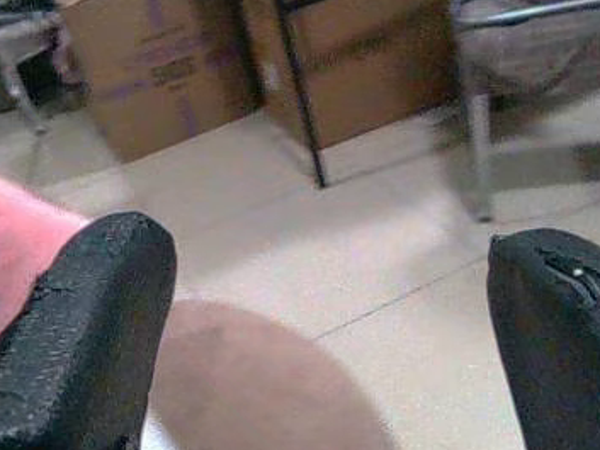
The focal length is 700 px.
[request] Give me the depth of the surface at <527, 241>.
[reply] Around 93 mm
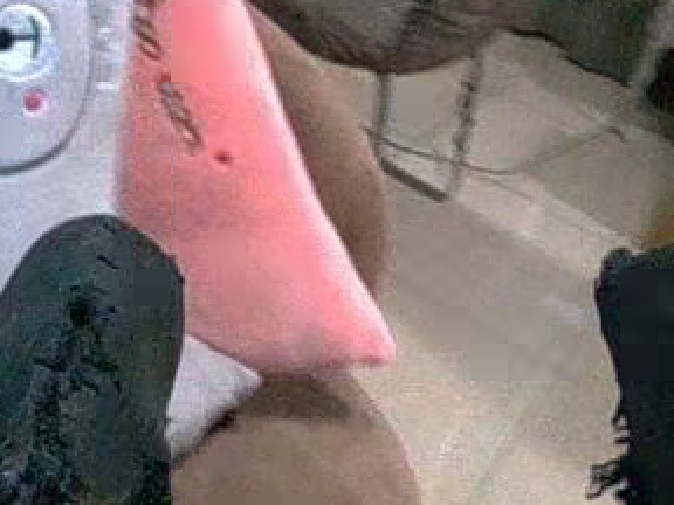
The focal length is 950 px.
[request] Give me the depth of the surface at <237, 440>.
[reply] Around 774 mm
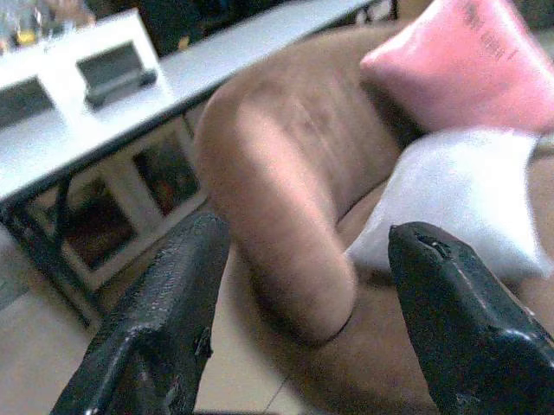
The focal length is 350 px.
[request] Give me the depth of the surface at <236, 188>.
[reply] Around 546 mm
